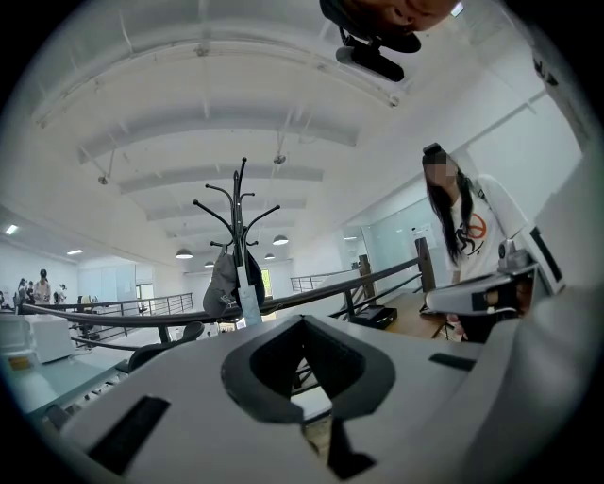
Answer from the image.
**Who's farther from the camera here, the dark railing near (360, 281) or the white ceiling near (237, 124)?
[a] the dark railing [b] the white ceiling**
b

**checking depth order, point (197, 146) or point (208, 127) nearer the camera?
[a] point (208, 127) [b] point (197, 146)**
a

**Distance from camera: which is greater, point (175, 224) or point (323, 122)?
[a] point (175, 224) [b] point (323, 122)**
a

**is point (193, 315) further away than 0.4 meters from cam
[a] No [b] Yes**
b

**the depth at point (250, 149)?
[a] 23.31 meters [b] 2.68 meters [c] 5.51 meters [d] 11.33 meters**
b

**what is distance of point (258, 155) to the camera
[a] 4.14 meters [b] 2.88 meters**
b

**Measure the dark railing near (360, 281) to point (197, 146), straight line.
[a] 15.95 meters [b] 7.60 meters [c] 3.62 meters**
c

